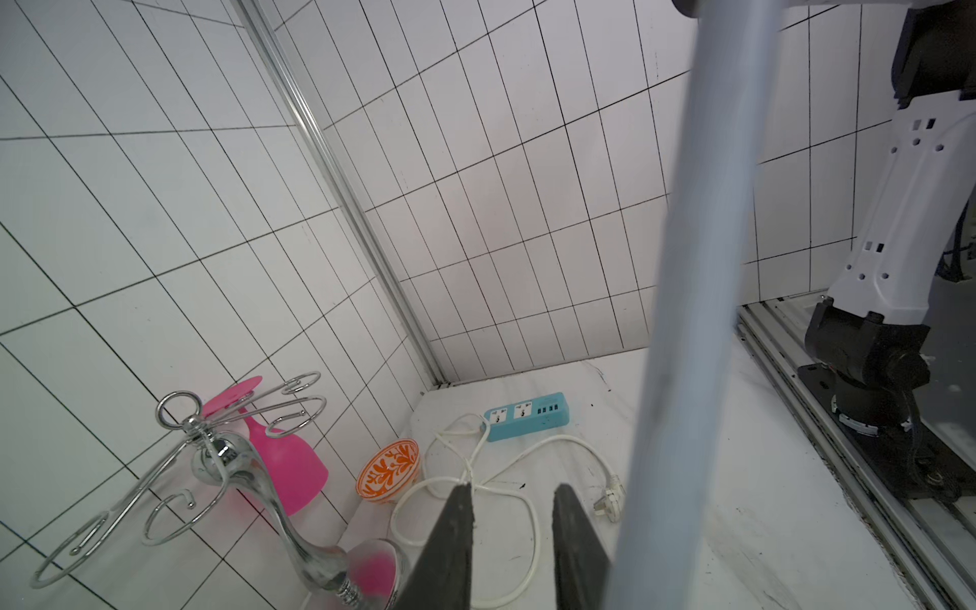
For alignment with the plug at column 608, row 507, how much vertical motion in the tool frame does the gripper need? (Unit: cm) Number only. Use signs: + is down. +31.2
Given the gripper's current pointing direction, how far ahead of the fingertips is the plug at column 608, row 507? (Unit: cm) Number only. 21.2
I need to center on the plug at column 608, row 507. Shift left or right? right
